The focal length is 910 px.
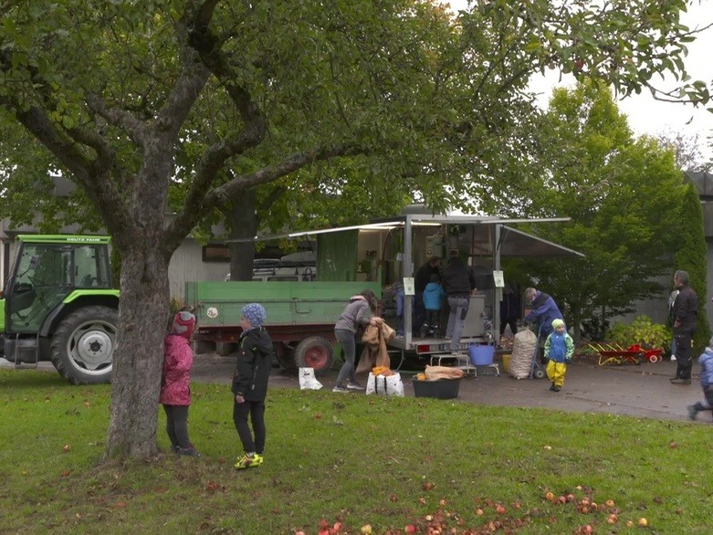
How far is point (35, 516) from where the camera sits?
7.10 m

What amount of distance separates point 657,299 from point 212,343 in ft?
37.6

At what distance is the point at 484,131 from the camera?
9.73 metres

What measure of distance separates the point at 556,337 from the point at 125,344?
758 centimetres

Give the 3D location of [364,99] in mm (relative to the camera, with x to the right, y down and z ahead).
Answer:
(89, -1813, 9891)

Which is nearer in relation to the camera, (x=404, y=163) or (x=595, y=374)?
(x=404, y=163)

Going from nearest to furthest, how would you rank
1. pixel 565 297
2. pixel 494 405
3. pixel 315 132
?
1. pixel 315 132
2. pixel 494 405
3. pixel 565 297

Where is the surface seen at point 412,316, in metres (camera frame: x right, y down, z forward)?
(1.00, 0.88, 16.48)

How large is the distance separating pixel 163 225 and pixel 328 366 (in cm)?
792

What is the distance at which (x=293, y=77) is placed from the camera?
960 cm

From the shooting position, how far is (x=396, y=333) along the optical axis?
53.4ft

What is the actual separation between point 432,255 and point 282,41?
8990 mm

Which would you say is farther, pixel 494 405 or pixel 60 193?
pixel 60 193

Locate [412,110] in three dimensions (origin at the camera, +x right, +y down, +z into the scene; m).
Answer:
(0.58, -1.64, 9.54)

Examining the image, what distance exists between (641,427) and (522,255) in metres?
8.25

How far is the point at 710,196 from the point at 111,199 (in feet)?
74.5

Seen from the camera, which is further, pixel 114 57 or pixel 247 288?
pixel 247 288

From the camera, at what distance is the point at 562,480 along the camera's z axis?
25.6ft

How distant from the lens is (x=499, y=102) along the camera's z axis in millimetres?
10141

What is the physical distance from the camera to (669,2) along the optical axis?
7.26 metres

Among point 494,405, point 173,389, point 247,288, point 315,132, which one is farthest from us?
point 247,288

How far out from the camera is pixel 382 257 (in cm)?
1806

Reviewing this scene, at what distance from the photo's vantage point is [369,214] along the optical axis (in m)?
20.7
